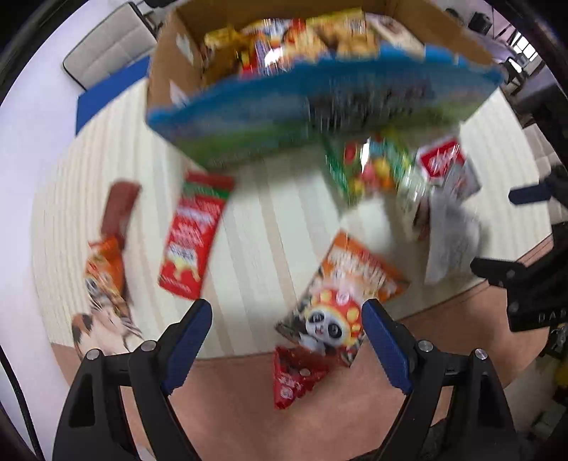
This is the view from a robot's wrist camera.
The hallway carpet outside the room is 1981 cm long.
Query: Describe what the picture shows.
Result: Black robotic grippers reach over a table with a striped surface, where colorful snack packets lie scattered near an open cardboard box full of more packets.
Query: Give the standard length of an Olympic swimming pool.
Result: An Olympic swimming pool is 50 meters long.
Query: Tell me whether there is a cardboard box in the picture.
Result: Yes, there is an open cardboard box at the top of the picture.
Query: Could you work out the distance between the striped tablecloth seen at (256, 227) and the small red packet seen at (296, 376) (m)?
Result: 0.162 m
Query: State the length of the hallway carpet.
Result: The hallway carpet is 1981 cm long.
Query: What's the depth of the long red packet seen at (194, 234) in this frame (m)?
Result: 0.226 m
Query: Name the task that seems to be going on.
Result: Sorting or packing snack packets.
